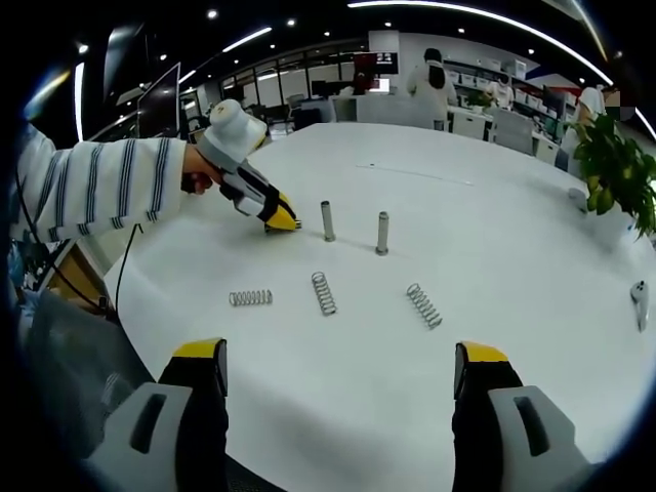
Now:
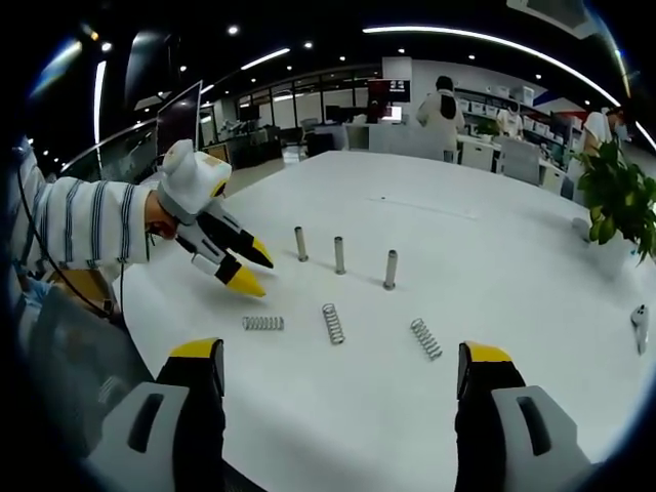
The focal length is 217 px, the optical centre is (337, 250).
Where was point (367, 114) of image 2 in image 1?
[354, 86]
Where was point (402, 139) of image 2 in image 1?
[390, 110]
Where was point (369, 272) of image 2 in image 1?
[360, 237]
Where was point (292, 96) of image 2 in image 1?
[277, 74]
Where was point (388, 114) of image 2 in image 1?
[376, 86]
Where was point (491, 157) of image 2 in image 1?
[483, 127]
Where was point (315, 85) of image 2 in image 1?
[299, 62]
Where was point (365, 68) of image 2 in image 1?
[351, 42]
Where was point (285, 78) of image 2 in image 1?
[269, 57]
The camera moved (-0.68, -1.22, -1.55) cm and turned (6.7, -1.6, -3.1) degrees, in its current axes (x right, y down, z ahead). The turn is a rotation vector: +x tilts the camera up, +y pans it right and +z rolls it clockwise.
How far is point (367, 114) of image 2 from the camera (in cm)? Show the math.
In image 1: (354, 86)
Lens distortion: too large to triangulate
Depth by eye ≈ 183.0 cm
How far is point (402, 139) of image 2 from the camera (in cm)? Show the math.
In image 1: (390, 110)
Lens distortion: too large to triangulate
Depth by eye ≈ 109.9 cm
